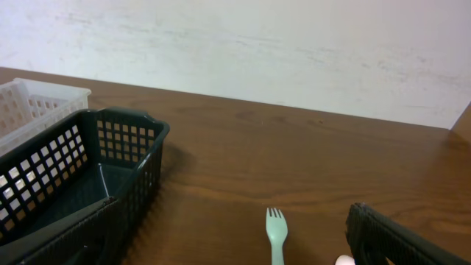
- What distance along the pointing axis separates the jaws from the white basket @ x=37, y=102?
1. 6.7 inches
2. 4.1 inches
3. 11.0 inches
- 3. 11.0 inches
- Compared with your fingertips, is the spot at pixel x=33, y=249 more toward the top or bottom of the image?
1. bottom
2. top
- 1. bottom
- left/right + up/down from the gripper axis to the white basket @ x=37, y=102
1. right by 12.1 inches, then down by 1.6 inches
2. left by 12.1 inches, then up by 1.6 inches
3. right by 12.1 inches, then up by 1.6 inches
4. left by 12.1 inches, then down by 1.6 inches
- 4. left by 12.1 inches, then down by 1.6 inches
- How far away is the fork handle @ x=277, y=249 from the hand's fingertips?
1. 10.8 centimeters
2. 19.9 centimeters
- 2. 19.9 centimeters
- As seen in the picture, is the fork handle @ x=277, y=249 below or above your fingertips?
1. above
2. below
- 2. below
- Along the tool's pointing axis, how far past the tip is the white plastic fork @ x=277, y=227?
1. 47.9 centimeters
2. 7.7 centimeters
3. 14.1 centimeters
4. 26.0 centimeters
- 3. 14.1 centimeters
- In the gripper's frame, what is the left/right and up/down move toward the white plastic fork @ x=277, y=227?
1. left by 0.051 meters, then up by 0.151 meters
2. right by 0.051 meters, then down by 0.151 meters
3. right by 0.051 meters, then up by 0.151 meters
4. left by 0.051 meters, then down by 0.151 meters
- 2. right by 0.051 meters, then down by 0.151 meters
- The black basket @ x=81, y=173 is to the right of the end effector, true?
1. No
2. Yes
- 1. No
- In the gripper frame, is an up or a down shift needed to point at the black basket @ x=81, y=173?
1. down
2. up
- 1. down
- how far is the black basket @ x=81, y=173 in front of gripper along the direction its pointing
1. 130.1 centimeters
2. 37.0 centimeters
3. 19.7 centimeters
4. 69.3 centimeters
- 3. 19.7 centimeters
